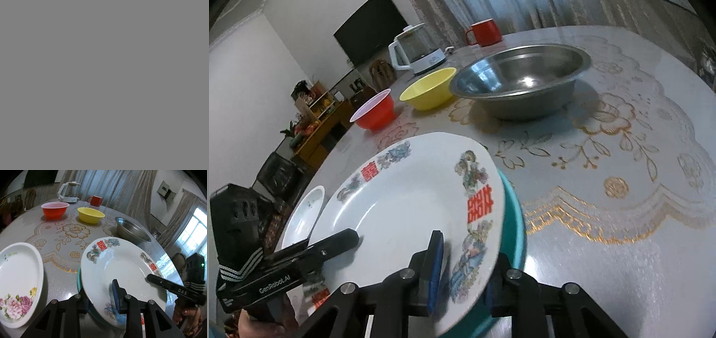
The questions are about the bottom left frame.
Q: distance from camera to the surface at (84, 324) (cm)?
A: Approx. 8.5 cm
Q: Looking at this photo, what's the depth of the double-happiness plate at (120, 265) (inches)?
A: Approx. 6.6 in
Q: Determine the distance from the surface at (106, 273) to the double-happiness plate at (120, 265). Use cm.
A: Approx. 4.5 cm
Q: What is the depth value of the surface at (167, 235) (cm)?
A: Approx. 169.8 cm
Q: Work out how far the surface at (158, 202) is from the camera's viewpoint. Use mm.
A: Approx. 1479 mm
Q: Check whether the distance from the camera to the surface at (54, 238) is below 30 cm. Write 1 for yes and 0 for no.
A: 1
